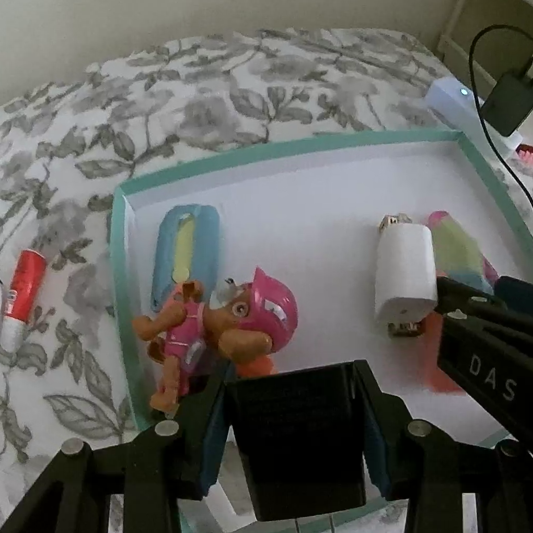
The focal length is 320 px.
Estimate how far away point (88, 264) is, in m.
0.20
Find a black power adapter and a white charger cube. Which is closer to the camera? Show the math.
Black power adapter: pixel (301, 440), depth ~ 9.0 cm
White charger cube: pixel (405, 271), depth ~ 14.7 cm
Depths: 9.0 < 14.7
Closer to the camera: black power adapter
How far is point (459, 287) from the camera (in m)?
0.14
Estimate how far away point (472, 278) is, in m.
0.15
